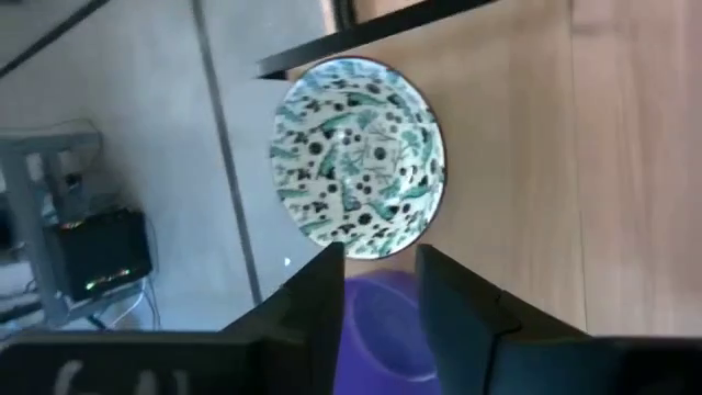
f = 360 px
The distance separating the purple bowl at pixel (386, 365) from the fingertips is 8.0 inches.
